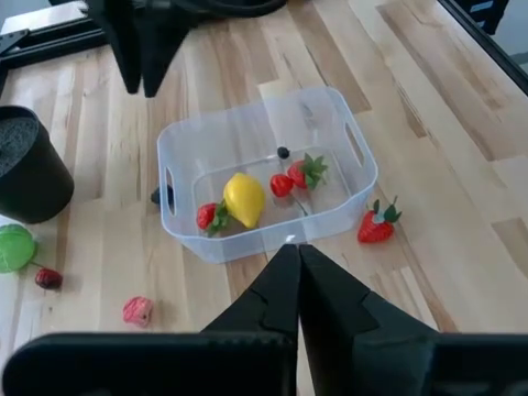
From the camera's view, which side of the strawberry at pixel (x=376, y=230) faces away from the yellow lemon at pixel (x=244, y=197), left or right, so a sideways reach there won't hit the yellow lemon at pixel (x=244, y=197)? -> right
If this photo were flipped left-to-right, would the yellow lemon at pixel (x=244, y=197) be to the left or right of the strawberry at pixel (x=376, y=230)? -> right
